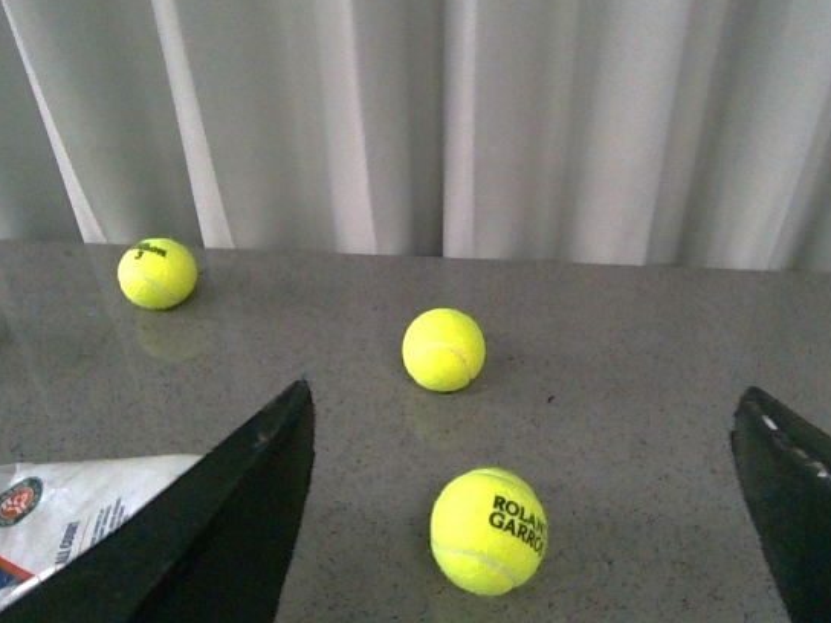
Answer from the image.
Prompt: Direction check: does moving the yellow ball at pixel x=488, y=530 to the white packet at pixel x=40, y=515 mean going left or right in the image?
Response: left

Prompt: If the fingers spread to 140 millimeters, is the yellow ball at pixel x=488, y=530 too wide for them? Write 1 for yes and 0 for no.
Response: 0

